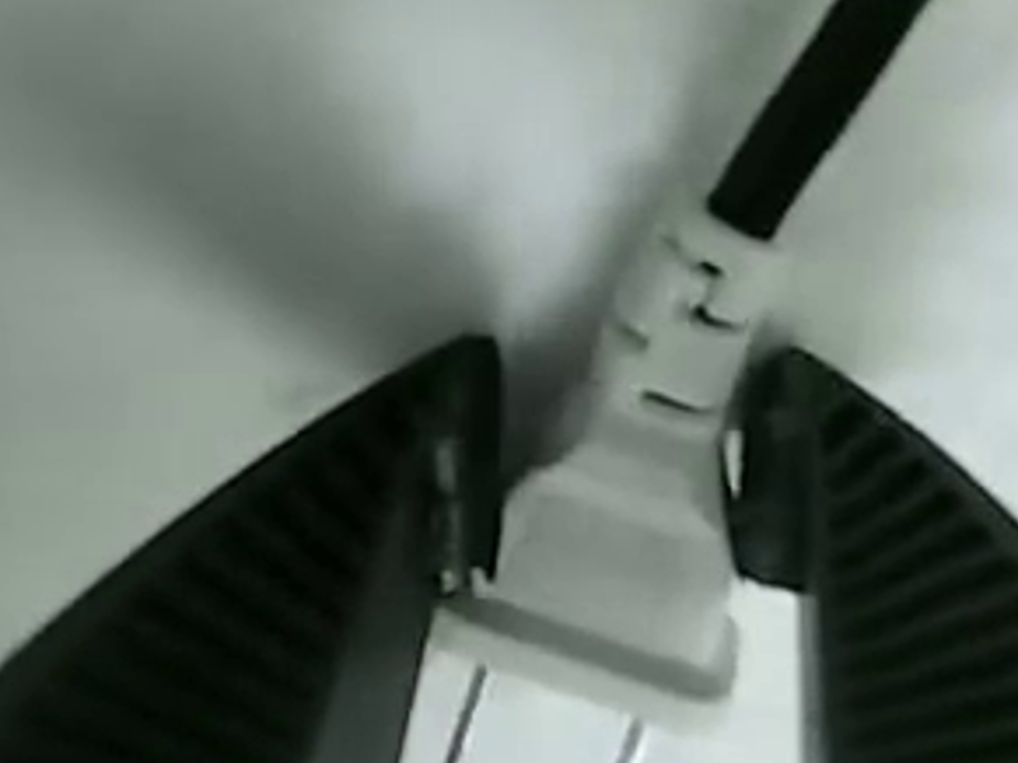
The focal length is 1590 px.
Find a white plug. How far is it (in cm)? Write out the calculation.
Pixel: (603, 607)
Endpoints: (567, 690), (768, 289)
Apparent size = √((768 − 567)² + (690 − 289)²) = 449 px
Physical size ≈ 3.5 cm
Depth = focal length × physical size ÷ apparent size = 1590 × 3.5 ÷ 449 = 12.4 cm
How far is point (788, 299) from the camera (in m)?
0.128
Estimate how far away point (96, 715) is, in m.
0.091
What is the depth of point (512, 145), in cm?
12.4
